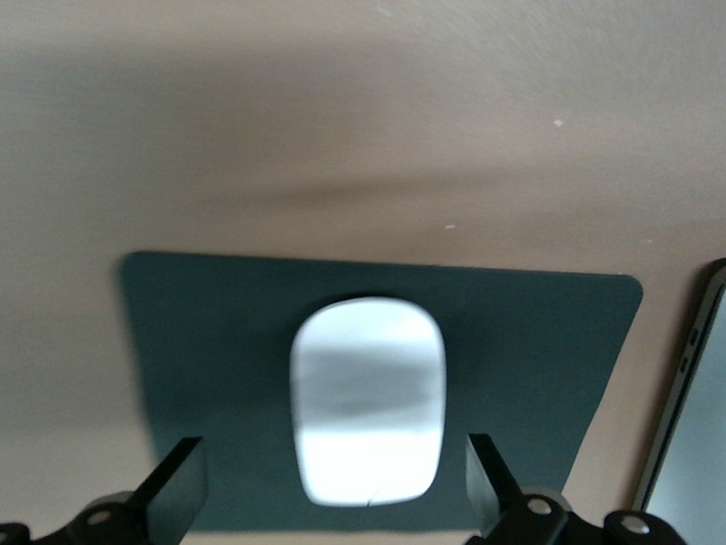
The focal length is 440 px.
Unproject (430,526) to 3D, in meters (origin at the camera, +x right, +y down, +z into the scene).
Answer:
(0.035, 0.136, 0.240)

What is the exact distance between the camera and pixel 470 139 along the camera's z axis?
0.148 meters

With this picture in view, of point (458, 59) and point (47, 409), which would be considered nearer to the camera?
point (458, 59)

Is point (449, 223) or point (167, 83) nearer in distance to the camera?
point (167, 83)

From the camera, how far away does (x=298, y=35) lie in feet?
0.431

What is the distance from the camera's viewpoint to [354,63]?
13.6 cm

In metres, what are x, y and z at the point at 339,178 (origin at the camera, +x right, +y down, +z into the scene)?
(-0.009, -0.034, 0.152)

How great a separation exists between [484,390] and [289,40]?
0.521 feet

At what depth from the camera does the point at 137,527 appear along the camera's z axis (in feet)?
0.340

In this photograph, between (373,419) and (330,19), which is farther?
(373,419)

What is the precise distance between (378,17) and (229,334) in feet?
0.411

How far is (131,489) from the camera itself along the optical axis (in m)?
0.213

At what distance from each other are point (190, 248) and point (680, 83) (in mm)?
177

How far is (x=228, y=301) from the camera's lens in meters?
0.170

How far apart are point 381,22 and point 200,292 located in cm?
11.3

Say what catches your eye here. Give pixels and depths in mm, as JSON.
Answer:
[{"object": "white mouse", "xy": [365, 397], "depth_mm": 176}]

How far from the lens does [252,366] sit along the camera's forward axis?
0.185m

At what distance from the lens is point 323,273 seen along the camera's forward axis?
0.167 m
